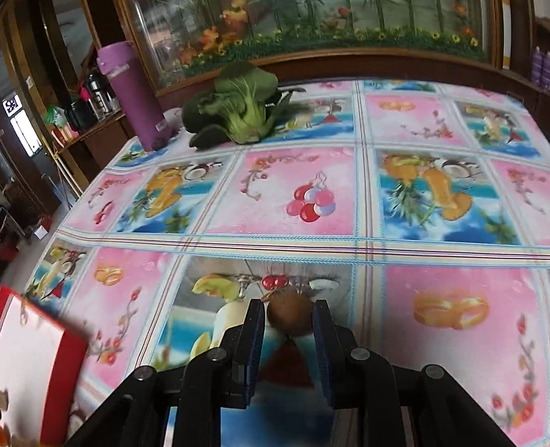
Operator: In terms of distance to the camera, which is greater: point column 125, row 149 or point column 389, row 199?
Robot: point column 125, row 149
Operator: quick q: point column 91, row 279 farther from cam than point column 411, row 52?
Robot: no
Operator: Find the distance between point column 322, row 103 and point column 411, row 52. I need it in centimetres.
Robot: 86.2 centimetres
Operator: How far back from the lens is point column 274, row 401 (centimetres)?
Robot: 10.7 centimetres
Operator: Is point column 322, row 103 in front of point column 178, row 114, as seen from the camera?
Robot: yes
